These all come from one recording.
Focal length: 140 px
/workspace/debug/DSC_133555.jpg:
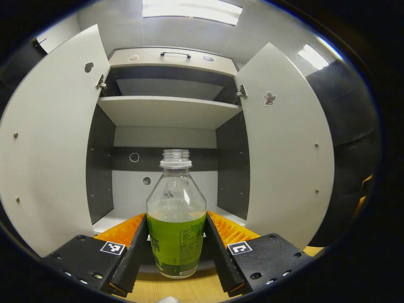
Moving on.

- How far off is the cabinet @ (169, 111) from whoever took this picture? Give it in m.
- approx. 0.43 metres
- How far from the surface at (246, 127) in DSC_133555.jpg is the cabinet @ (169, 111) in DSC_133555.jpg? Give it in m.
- approx. 0.26 metres
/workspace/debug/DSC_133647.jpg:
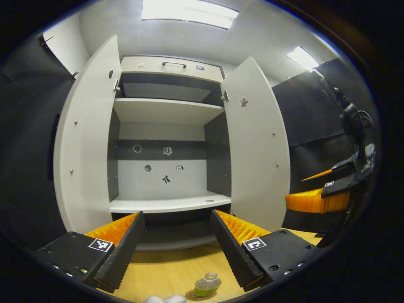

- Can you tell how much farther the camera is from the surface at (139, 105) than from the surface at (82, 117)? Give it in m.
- approx. 0.28 metres
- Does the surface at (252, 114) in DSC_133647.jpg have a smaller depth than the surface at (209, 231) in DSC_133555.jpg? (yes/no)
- no
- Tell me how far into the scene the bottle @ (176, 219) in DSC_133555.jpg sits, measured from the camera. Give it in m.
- approx. 0.09 metres
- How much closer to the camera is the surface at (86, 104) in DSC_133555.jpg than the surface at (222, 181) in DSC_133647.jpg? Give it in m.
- 0.37 metres
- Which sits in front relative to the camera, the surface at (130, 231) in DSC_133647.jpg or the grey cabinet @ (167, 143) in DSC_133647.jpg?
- the surface at (130, 231) in DSC_133647.jpg
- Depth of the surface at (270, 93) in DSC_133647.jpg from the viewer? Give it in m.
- approx. 0.32 metres
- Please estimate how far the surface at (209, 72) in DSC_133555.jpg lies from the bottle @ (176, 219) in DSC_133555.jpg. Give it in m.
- approx. 0.50 metres
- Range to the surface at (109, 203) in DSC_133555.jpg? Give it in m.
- approx. 0.39 metres
